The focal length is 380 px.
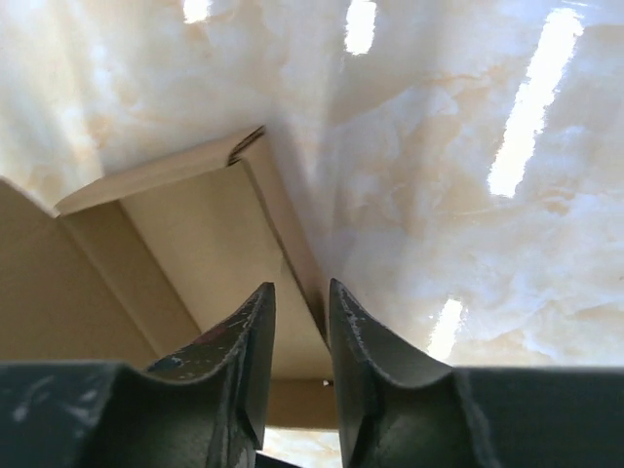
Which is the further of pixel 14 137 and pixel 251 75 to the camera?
pixel 14 137

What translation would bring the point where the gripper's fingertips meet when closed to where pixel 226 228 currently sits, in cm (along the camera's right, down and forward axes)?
(-3.0, -2.4, 0.4)

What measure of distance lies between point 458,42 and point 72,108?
141mm

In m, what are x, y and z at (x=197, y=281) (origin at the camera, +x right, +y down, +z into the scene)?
(-0.052, 0.020, 0.174)

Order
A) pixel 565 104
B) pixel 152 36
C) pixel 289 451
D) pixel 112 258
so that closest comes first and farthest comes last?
1. pixel 565 104
2. pixel 152 36
3. pixel 112 258
4. pixel 289 451

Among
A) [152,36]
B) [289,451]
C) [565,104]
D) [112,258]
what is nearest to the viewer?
[565,104]

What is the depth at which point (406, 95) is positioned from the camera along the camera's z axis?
11.3 centimetres

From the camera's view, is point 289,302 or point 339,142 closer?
point 339,142

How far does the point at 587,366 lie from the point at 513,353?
2.7 centimetres

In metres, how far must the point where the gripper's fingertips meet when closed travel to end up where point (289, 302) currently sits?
0.021

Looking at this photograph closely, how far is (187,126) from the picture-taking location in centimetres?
13.8

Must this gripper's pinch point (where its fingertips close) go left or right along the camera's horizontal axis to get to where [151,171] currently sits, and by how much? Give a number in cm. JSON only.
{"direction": "left", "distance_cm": 5.3}

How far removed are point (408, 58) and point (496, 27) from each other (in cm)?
2.3

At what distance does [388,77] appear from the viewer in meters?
0.112

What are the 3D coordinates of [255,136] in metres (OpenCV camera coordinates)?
(-0.019, -0.034, 0.129)

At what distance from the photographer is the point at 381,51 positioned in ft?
0.356

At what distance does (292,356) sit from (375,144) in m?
0.112

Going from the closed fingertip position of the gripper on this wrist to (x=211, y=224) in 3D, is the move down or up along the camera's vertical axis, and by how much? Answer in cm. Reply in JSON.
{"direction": "up", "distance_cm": 2.5}

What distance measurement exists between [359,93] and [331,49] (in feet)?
0.049

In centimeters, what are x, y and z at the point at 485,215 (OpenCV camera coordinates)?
(5.7, -0.7, 12.6)

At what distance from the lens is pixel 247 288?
0.554 ft

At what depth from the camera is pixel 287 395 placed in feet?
0.630

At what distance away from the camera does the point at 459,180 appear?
12.2cm

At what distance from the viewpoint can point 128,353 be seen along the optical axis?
0.146 meters

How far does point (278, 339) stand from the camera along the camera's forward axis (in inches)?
7.18

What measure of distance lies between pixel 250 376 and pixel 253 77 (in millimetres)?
92

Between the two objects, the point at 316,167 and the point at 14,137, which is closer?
the point at 316,167
